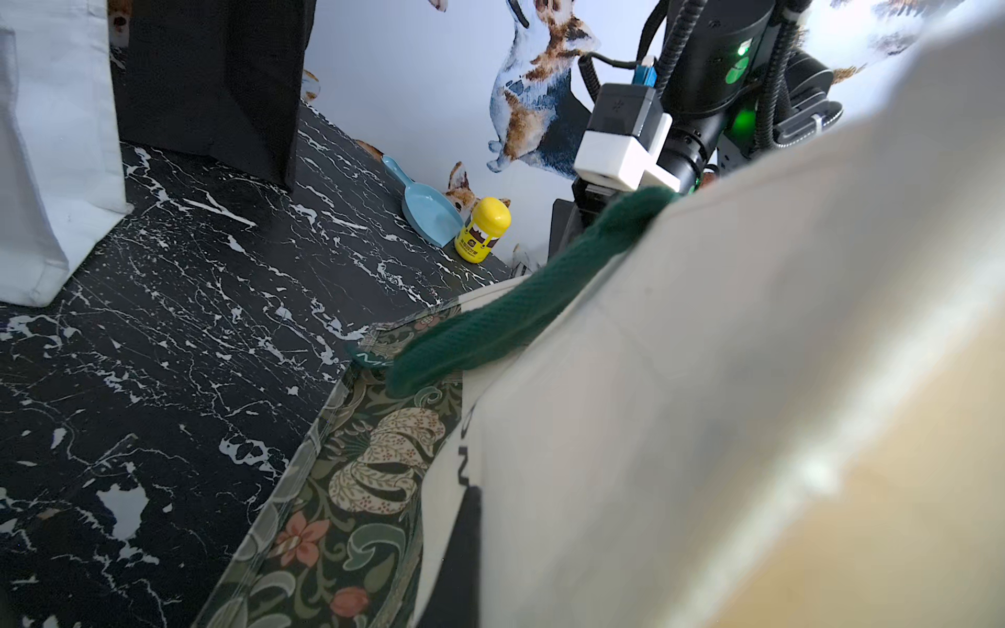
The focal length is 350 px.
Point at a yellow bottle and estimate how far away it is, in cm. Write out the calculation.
Position in the image: (482, 228)
Edge pixels: (466, 260), (500, 200)
Apparent size = √((500 - 466)² + (260 - 200)²) = 69 px
Actual size ≈ 12.8 cm
Depth = focal length × actual size / apparent size = 350 × 12.8 / 69 = 64.9 cm
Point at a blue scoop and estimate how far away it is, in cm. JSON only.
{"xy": [430, 208], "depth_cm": 74.3}
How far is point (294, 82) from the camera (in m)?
0.45
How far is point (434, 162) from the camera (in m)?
0.77
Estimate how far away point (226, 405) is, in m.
0.34
